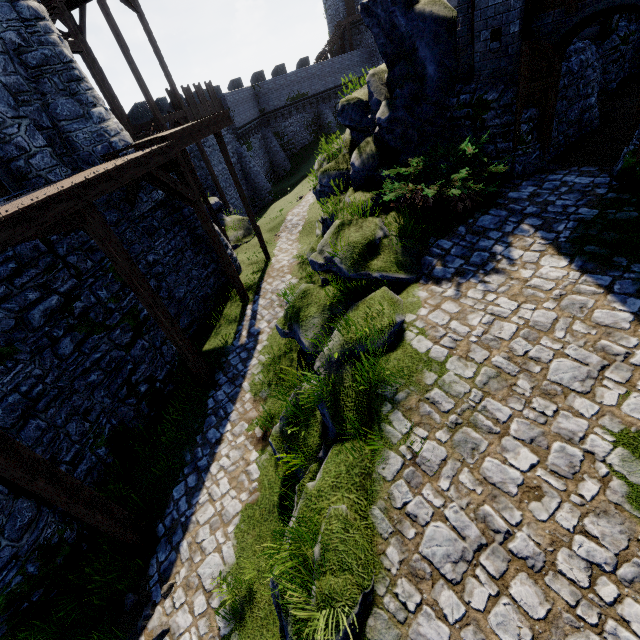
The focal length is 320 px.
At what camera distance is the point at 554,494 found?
361 centimetres

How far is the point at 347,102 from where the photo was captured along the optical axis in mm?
10492

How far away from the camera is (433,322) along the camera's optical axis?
562 centimetres

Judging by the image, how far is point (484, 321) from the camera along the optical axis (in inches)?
211

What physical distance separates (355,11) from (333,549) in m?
52.8

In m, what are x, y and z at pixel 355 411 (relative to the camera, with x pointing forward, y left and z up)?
(5.16, -0.57, -1.48)

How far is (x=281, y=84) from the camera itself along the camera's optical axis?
33.7 metres

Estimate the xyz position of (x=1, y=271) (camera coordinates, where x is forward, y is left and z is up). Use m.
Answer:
(6.80, 6.77, 1.03)

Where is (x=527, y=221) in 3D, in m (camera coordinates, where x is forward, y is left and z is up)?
(6.61, -4.29, 2.03)

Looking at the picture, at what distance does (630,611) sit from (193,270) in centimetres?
1294

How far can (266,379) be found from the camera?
895 centimetres

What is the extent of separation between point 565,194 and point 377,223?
13.0 feet

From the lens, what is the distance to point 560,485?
3643mm

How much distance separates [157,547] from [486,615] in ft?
19.9

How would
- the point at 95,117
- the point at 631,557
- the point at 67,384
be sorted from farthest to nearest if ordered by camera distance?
the point at 95,117
the point at 67,384
the point at 631,557

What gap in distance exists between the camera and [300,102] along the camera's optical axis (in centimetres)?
3566

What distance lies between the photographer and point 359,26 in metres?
37.5

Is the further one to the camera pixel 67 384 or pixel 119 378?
pixel 119 378

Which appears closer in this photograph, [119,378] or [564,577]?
[564,577]

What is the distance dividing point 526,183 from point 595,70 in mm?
4325

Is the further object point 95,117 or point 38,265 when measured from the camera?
point 95,117

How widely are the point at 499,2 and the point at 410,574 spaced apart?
10.4m

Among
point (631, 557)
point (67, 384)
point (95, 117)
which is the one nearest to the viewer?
point (631, 557)
